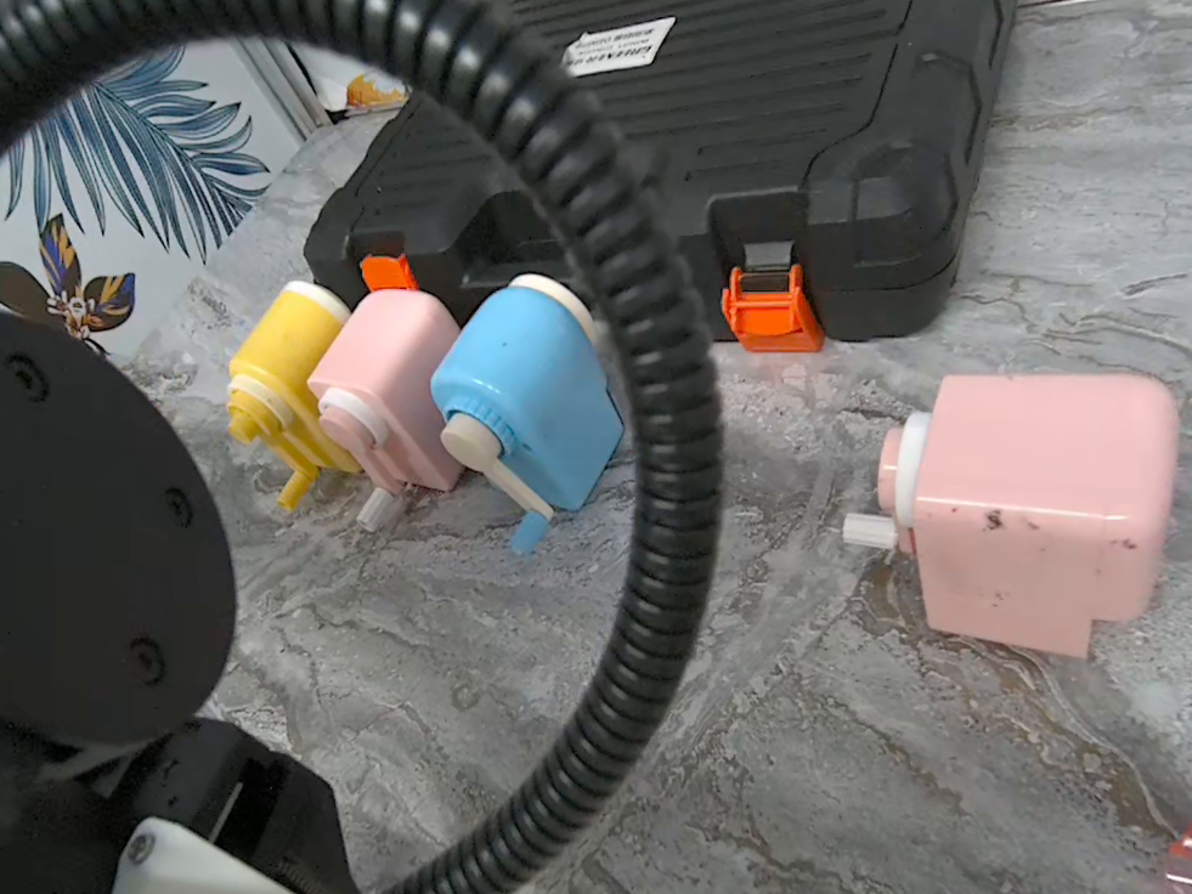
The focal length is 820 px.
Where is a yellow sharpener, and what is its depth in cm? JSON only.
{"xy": [275, 412], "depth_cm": 42.5}
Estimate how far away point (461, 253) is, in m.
0.443
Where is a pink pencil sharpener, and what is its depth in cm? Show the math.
Position in the image: (1028, 477)
Endpoints: (986, 637), (1032, 375)
Size in pixels = √((1032 − 986)² + (637 − 375)²) = 266 px
Real size ≈ 8.1 cm
Distance from the camera = focal length × real size / size in pixels = 820 × 8.1 / 266 = 25.0 cm
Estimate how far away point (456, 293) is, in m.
0.456
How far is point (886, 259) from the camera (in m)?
0.338
